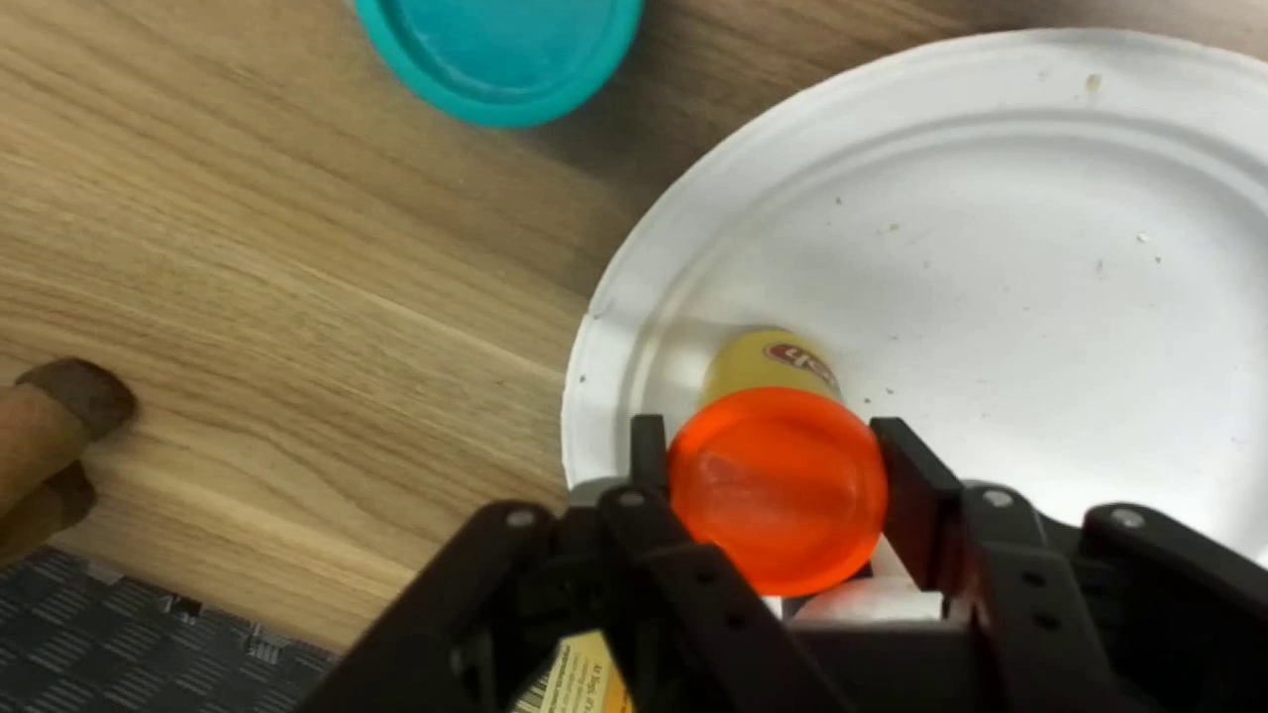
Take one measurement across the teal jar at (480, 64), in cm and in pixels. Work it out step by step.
Physical size ≈ 4.2 cm
Edge pixels: (385, 64), (619, 64)
Size in pixels = 619 − 385 = 234 px
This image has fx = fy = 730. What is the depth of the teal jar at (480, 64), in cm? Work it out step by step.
Distance = focal length × physical size ÷ size in pixels = 730 × 4.2 ÷ 234 = 13.1 cm
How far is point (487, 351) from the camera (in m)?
0.221
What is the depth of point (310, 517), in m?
0.265
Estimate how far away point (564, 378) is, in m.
0.222
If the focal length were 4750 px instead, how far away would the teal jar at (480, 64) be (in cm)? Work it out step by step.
Distance = focal length × physical size ÷ size in pixels = 4750 × 4.2 ÷ 234 = 85.3 cm
